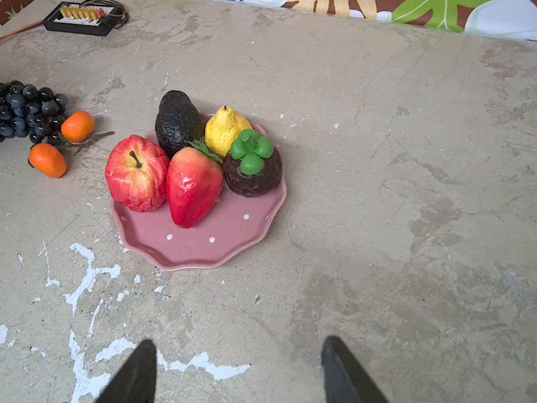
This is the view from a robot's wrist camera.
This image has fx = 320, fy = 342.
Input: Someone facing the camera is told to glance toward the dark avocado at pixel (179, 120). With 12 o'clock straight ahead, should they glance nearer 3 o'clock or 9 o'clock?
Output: 3 o'clock
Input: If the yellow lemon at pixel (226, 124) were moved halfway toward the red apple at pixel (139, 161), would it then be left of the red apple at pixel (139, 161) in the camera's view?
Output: No
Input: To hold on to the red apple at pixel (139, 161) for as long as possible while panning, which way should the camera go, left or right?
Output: Left
